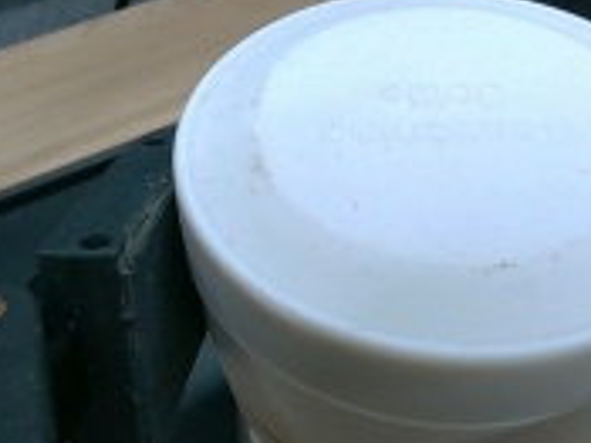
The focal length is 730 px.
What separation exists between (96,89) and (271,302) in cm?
37.7

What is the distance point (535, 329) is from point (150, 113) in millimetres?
359

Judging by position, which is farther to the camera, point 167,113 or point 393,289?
point 167,113

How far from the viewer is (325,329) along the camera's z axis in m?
0.057

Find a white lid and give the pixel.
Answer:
[450,204]

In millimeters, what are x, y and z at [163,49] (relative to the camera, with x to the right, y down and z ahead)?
(-77, -102, 436)

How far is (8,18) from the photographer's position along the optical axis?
168.6 cm

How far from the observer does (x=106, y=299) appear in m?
0.074

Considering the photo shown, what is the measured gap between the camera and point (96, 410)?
7.9 cm

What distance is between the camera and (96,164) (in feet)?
1.110

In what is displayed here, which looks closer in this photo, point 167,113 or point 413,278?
point 413,278

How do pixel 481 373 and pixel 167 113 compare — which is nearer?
pixel 481 373

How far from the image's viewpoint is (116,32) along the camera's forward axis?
0.453 m

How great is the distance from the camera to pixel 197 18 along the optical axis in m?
0.460

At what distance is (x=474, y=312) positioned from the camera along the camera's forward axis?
0.184 feet

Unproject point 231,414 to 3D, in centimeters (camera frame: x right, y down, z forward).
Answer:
(-2.0, 6.3, 25.0)

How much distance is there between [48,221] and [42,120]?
0.097 m

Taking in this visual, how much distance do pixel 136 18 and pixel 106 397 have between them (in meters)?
0.418
